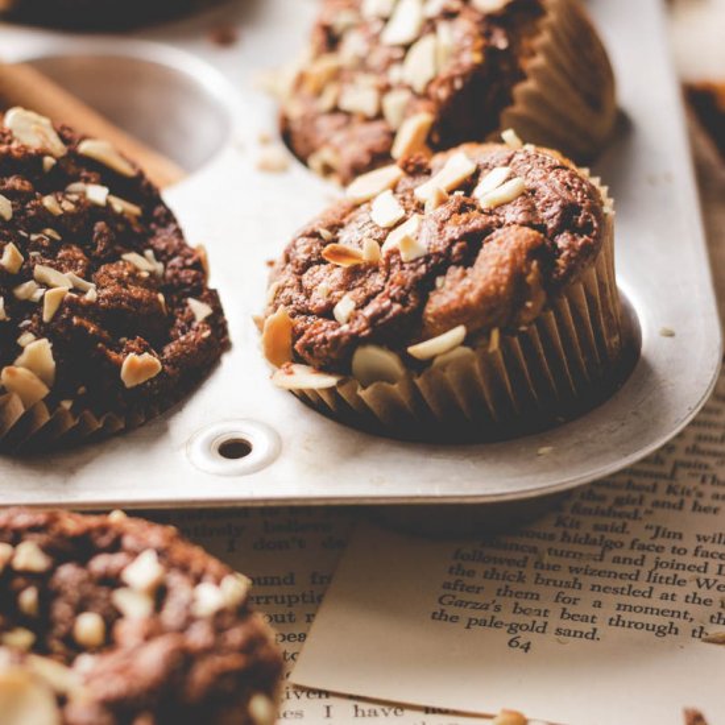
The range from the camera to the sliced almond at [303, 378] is 32 centimetres.
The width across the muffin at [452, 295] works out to 7 centimetres.
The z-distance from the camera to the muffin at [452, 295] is 31 centimetres.
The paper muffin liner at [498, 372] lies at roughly 32 centimetres from the camera.
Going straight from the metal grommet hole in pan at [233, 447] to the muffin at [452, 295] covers 5 centimetres.
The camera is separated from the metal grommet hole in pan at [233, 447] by 33 centimetres.
